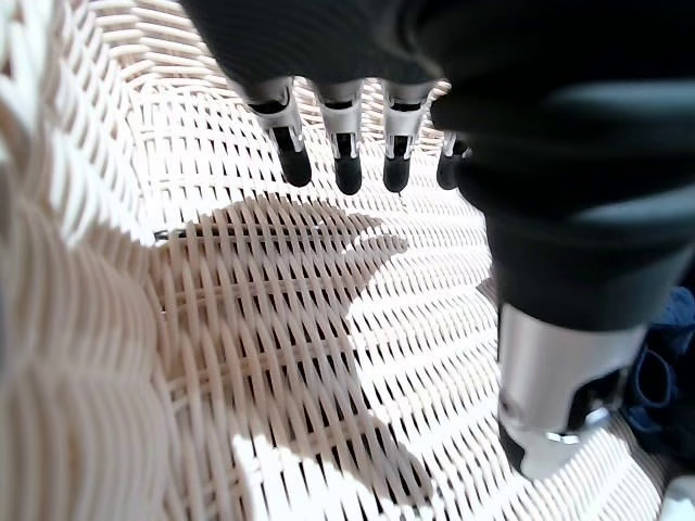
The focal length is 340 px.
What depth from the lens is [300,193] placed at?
0.163m

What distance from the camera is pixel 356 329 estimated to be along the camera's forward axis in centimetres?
13.3

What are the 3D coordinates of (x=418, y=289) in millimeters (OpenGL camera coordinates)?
(31, -4, -167)

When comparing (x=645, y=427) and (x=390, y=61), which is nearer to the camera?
(x=390, y=61)

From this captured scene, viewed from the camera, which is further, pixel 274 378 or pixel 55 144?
pixel 274 378

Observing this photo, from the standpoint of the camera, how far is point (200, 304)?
108mm

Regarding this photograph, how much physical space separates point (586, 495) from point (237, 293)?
0.163 m

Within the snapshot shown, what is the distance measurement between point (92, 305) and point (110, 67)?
11.3cm

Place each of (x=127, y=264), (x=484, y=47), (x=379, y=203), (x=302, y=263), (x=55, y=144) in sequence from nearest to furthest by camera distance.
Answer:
(x=484, y=47) < (x=55, y=144) < (x=127, y=264) < (x=302, y=263) < (x=379, y=203)

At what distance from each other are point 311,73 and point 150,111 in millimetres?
101

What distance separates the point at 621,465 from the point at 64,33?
0.882 ft

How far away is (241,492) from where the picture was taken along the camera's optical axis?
0.086m

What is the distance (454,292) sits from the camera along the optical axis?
0.180m

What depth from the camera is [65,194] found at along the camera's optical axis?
0.071 m

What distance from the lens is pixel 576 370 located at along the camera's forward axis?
62mm

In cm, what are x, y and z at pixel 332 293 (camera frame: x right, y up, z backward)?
(-0.9, -0.5, -13.8)

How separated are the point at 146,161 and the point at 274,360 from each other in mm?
90

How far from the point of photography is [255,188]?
0.491ft

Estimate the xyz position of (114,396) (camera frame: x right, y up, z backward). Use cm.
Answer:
(-4.7, -2.3, -6.6)

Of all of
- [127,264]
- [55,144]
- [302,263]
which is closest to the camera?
[55,144]

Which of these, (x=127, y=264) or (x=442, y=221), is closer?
(x=127, y=264)

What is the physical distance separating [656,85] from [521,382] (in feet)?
0.175

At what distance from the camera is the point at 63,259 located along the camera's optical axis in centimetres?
6.2
